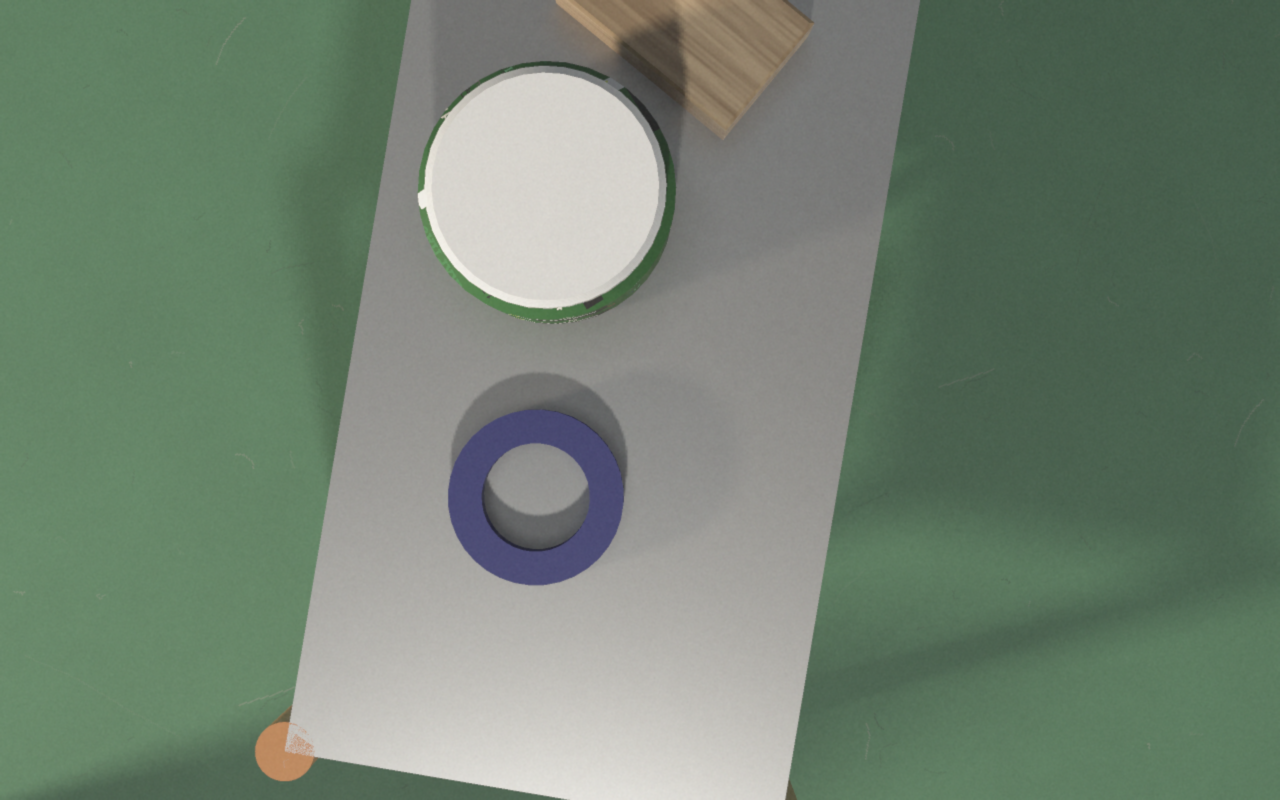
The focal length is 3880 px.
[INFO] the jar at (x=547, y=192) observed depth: 105 cm
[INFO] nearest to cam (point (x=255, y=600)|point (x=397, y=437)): point (x=397, y=437)
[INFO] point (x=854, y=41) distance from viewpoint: 116 cm
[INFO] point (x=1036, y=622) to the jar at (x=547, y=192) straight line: 59 cm
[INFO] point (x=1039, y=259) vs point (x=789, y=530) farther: point (x=1039, y=259)
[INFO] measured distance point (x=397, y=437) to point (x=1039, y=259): 49 cm
